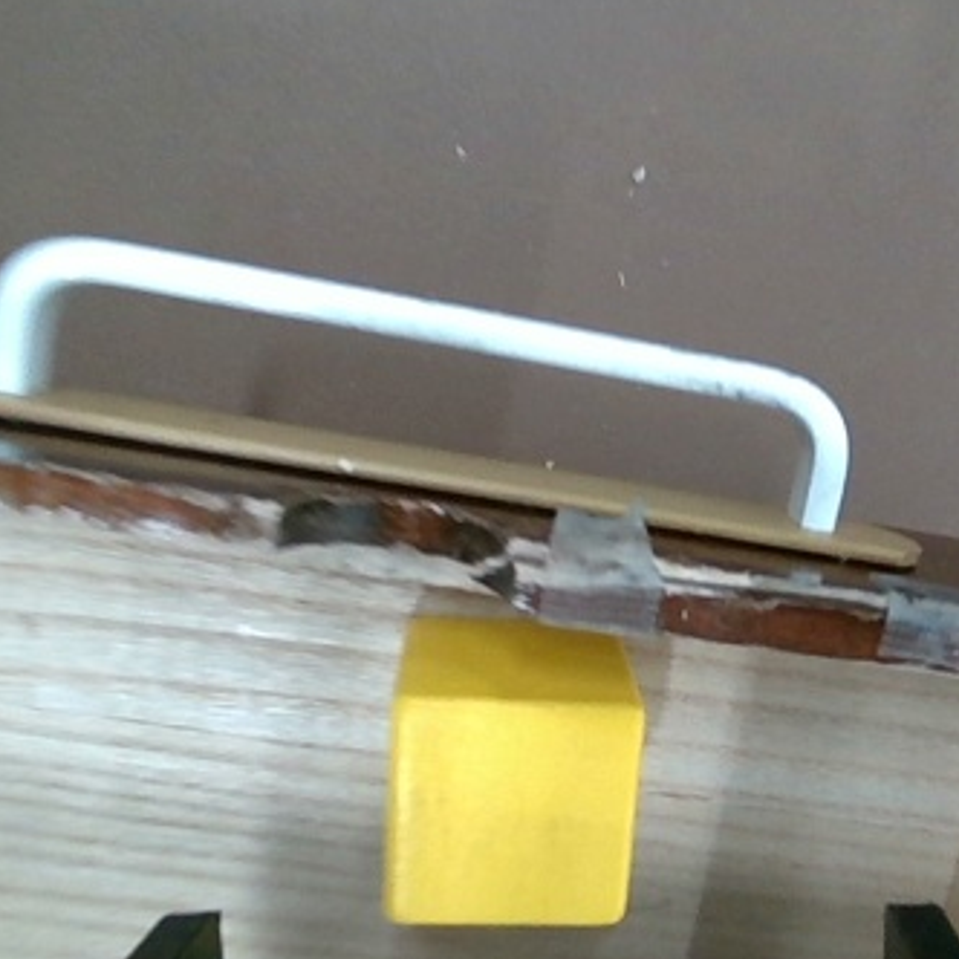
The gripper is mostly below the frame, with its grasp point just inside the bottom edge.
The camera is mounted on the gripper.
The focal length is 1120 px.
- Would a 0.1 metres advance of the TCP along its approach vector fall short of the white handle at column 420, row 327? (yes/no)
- no
